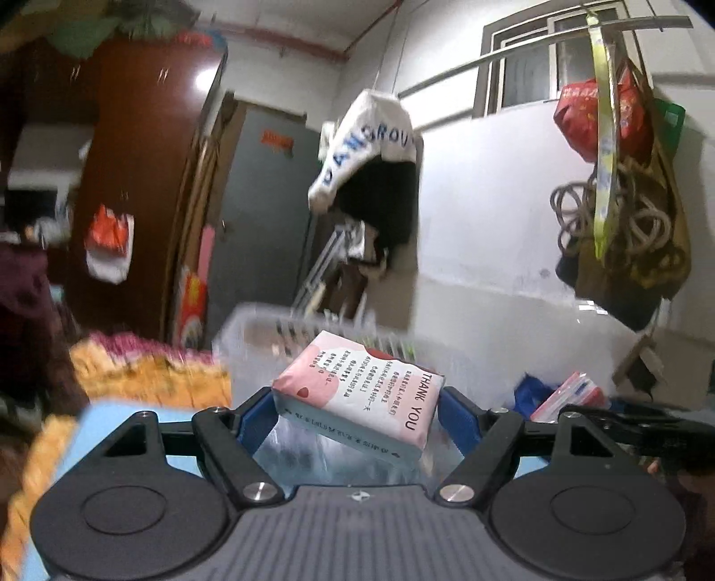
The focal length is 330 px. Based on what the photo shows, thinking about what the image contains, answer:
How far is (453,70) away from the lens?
998 millimetres

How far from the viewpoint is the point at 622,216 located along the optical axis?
43.6 centimetres

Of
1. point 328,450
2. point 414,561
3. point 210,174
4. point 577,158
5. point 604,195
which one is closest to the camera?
point 414,561

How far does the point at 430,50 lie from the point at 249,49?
1829 mm

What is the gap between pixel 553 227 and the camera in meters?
0.799

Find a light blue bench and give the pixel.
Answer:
(116, 416)

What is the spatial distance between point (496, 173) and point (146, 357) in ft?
4.359

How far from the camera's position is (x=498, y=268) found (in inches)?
38.13

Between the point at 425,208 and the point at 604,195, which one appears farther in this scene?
the point at 425,208

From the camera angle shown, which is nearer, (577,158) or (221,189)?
(577,158)

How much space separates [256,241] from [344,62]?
187.1 cm

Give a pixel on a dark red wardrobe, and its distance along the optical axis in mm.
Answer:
(134, 170), 1659 mm

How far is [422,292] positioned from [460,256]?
0.744 ft

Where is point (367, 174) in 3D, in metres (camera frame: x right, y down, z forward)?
(0.038, -0.557, 1.213)

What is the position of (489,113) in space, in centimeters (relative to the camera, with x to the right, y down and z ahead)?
(51.9, -80.2, 105.2)

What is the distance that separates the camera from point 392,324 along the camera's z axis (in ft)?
4.769

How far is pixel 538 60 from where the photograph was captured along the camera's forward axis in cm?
86.4

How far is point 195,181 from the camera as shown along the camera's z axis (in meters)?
2.145

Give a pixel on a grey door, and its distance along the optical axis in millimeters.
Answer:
(268,215), 2465 millimeters

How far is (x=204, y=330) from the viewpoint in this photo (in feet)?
7.901
